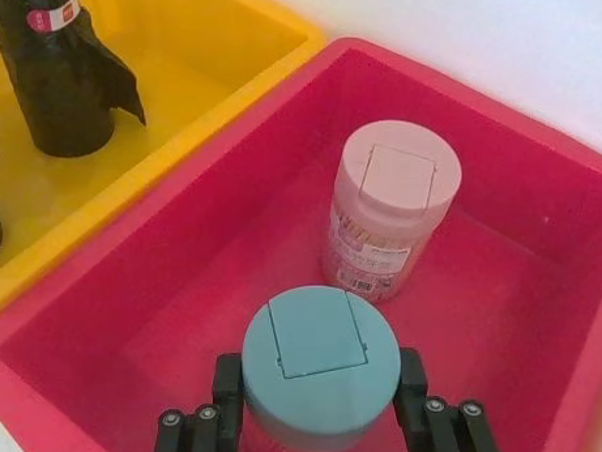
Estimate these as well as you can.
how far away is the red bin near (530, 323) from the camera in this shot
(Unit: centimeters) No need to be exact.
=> 26
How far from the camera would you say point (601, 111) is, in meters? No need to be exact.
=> 0.25
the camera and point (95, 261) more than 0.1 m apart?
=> Yep
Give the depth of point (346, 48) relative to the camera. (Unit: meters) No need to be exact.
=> 0.28
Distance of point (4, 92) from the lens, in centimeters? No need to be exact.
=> 31
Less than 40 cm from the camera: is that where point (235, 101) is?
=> Yep
